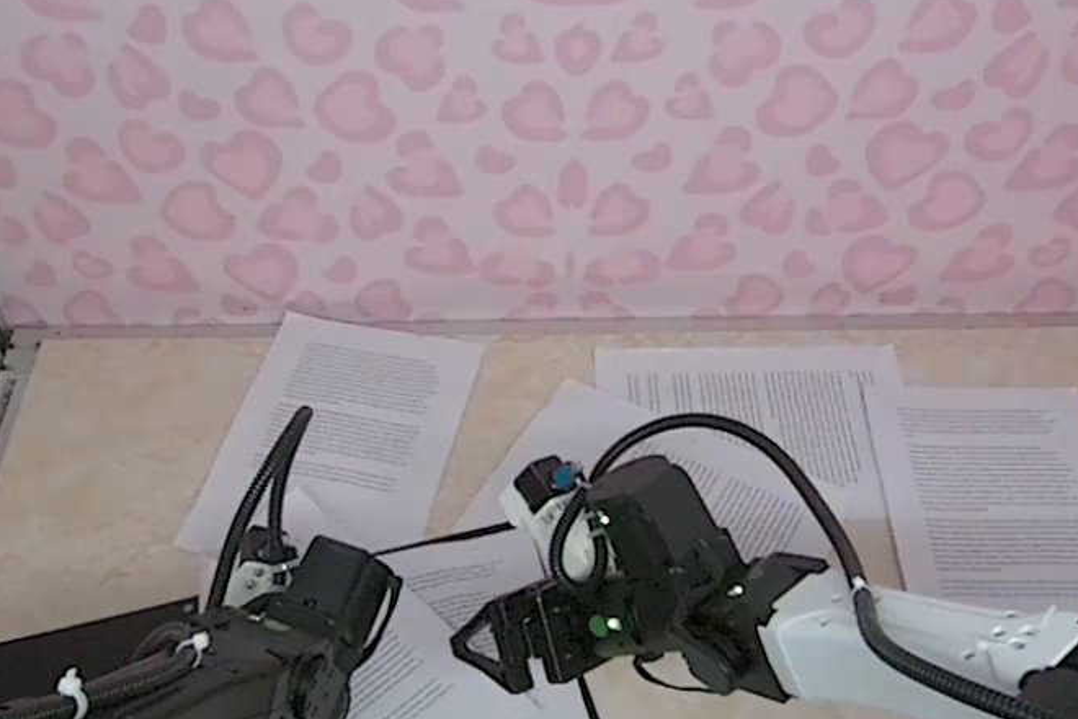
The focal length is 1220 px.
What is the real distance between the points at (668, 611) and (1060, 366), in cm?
68.5
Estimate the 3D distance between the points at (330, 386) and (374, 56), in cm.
32.1
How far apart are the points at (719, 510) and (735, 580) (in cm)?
37.0
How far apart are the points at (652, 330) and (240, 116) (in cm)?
44.8
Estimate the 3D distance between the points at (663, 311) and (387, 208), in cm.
30.6
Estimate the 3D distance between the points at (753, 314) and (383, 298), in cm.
38.2
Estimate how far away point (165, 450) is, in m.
1.15
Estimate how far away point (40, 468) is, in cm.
114.3
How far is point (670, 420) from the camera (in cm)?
82.8
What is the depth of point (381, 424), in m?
1.16
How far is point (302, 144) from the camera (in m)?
1.11
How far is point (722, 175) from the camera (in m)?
1.13
